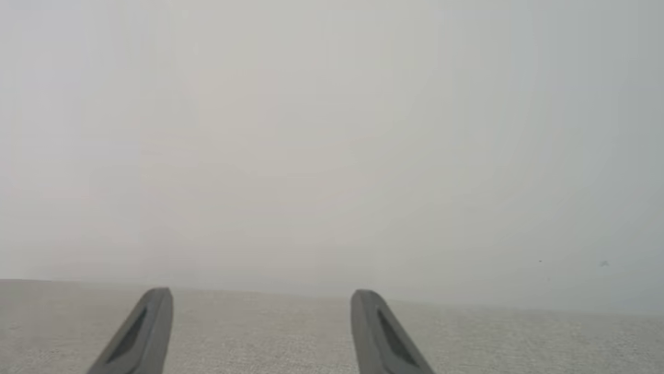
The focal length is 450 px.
> distance from camera to the spot at pixel [423, 321]?
373 mm.
> distance from camera to the spot at pixel [587, 324]?
372 mm.
> distance from camera to the spot at pixel [459, 40]?
493 mm.
> distance from camera to the spot at pixel [581, 239]?
556 mm.
> distance from camera to the spot at pixel [67, 372]?
306 mm.
